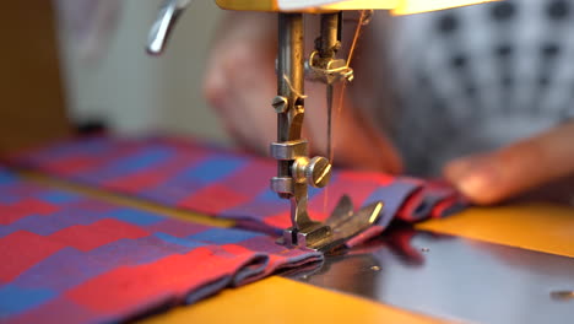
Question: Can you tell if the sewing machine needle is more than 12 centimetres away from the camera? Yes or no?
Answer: yes

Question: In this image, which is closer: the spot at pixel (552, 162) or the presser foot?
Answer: the presser foot

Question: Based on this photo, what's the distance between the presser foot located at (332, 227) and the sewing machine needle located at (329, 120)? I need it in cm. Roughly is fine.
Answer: 3 centimetres

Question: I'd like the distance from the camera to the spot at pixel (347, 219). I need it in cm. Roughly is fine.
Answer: 29 centimetres

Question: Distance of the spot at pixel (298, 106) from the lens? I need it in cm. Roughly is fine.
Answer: 26 centimetres

